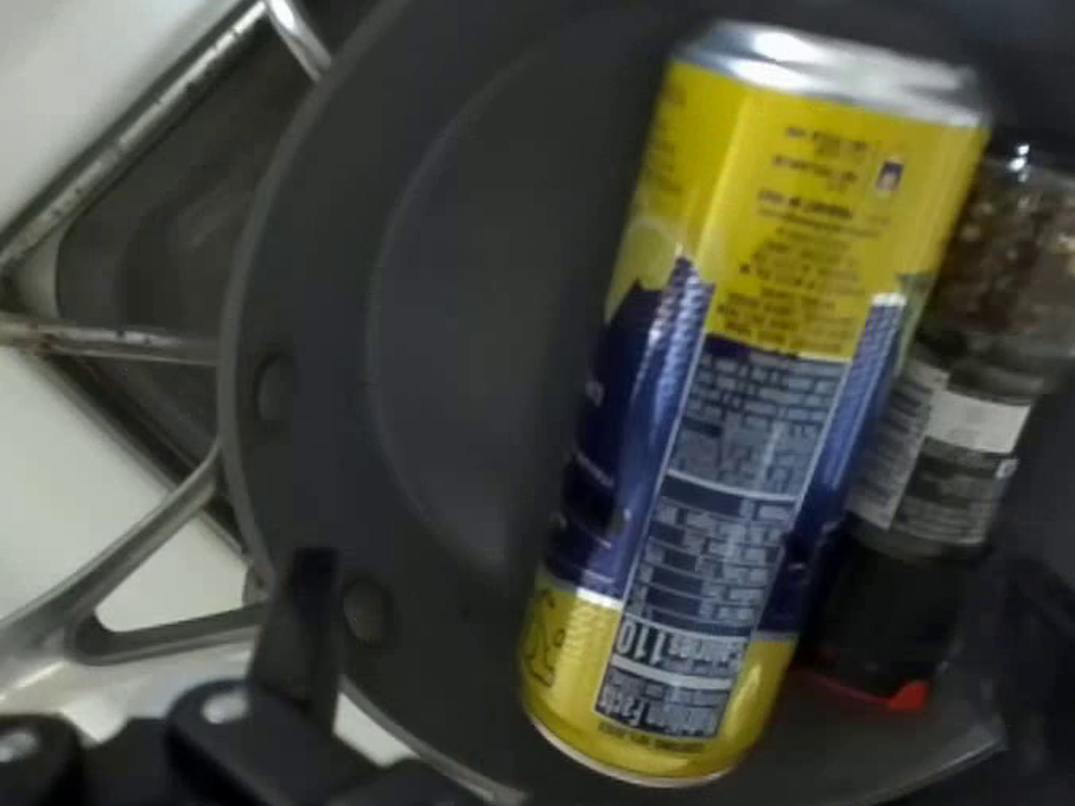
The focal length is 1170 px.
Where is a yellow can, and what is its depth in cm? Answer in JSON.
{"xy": [818, 131], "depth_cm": 20.4}
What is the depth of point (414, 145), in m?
0.235
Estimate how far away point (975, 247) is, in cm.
23.6
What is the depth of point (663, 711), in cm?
24.6
